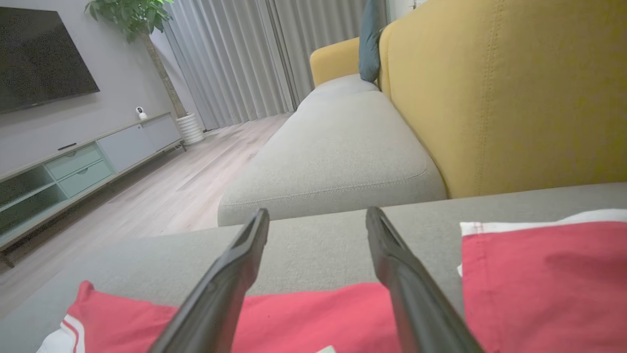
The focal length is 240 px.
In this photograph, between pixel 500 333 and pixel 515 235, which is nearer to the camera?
pixel 500 333

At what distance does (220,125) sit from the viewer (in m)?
3.89

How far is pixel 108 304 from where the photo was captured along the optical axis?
10.38 inches

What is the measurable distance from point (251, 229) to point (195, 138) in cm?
358.6

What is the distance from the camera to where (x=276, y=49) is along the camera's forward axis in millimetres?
3227

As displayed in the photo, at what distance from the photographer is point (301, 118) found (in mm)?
1122

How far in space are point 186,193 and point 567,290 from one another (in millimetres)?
1891

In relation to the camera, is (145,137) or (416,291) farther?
(145,137)

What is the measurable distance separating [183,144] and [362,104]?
2.68 m

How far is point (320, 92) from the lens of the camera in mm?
1788

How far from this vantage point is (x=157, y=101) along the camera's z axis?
3.04 metres

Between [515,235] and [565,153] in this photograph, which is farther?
[565,153]

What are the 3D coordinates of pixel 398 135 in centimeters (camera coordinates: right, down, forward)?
(23.7, -17.1, 67.6)

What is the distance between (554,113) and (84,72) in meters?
3.24

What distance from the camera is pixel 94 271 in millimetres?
412

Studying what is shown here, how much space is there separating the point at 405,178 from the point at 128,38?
3655 millimetres

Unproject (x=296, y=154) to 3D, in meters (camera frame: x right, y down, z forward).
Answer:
(-0.049, -0.117, 0.679)

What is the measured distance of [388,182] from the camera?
50.6 centimetres

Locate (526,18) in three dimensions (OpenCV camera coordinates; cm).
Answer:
(27.7, -23.1, 29.6)

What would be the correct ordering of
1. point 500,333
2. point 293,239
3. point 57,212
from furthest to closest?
point 57,212
point 293,239
point 500,333

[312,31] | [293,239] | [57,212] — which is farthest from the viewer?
[312,31]

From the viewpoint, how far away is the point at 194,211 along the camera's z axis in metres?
1.40

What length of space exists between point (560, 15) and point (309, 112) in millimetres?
998
